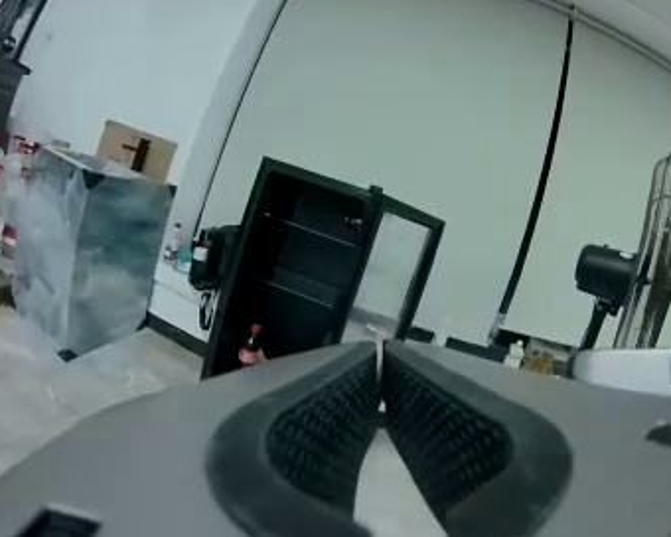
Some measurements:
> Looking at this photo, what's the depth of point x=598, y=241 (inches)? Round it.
51in.
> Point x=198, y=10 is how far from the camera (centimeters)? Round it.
126cm.
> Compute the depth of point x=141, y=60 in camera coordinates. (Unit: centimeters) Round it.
137cm.
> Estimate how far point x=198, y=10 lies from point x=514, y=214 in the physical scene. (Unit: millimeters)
2142mm.
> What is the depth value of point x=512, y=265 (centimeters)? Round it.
140cm.
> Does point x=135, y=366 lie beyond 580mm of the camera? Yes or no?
Yes.
